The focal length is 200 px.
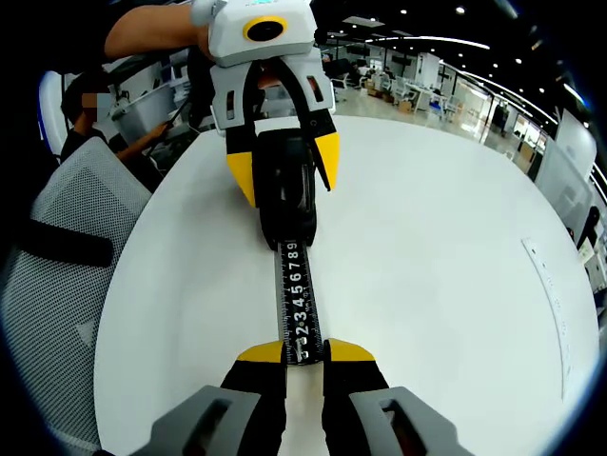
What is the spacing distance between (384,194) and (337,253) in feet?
0.366

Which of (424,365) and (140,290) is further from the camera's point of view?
(140,290)

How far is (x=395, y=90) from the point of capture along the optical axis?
3095 millimetres

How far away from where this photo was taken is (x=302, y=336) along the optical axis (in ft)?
0.366

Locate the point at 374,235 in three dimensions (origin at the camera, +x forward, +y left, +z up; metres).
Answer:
(0.191, -0.070, -0.007)

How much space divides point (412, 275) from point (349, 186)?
0.442 feet

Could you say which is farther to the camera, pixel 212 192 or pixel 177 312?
pixel 212 192

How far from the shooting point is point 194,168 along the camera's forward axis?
0.302 m

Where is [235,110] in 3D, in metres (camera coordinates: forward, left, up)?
(0.140, 0.056, 0.098)

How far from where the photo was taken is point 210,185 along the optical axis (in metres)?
0.262

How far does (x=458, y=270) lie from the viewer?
0.517ft

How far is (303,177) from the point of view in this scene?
0.150m

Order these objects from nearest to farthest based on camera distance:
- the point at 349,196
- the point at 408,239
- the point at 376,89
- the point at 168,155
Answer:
the point at 408,239
the point at 349,196
the point at 168,155
the point at 376,89

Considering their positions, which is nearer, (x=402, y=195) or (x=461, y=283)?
(x=461, y=283)

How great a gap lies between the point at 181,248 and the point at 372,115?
10.544 feet

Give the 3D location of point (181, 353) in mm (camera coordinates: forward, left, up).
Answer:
(115, 99, -98)

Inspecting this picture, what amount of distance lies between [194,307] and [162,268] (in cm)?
6.5

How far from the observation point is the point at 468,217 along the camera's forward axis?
20.9 centimetres

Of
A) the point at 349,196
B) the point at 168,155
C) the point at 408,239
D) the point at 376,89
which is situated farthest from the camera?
the point at 376,89

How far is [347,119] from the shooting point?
0.442m

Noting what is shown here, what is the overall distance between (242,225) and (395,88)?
14.842ft

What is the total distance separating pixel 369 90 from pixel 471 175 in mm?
4727

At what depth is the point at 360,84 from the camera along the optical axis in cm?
384.4
